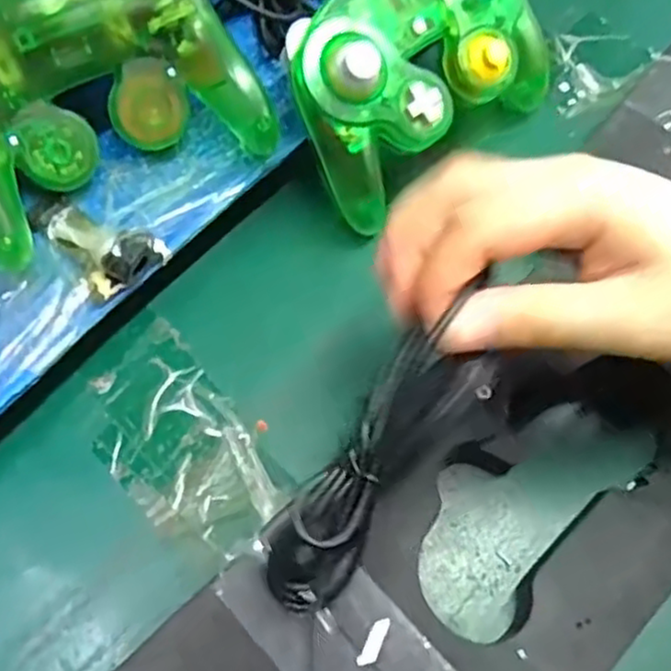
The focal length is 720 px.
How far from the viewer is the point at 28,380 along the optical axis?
11.62 inches

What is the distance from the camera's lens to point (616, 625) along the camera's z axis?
0.269m

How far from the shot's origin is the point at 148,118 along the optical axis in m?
0.323

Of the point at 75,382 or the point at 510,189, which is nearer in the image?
the point at 510,189

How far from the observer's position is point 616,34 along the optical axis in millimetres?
435

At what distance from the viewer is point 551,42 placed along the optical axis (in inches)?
16.74

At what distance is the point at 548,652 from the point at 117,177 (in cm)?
26.8

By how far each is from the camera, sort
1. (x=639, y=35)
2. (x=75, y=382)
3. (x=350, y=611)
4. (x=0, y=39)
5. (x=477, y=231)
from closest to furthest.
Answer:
(x=477, y=231), (x=350, y=611), (x=0, y=39), (x=75, y=382), (x=639, y=35)

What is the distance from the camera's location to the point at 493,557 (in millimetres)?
302

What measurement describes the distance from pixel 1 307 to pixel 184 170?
102 mm

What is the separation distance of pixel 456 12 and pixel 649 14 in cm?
16.8

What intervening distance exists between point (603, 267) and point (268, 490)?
169 mm

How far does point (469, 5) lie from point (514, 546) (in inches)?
9.76

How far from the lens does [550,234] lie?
0.675 feet

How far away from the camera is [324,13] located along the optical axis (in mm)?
322

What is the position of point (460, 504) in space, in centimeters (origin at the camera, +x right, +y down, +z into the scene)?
(5.4, 7.3, 31.1)

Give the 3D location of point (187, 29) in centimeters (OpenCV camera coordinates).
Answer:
(-6.3, -13.0, 30.9)

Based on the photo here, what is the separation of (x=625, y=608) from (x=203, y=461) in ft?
0.594

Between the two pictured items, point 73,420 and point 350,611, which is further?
point 73,420

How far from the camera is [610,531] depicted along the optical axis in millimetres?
289

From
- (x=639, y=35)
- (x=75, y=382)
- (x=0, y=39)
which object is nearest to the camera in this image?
(x=0, y=39)

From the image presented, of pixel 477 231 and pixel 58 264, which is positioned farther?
pixel 58 264

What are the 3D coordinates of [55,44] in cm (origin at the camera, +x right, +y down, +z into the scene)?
(-11.0, -11.4, 28.5)
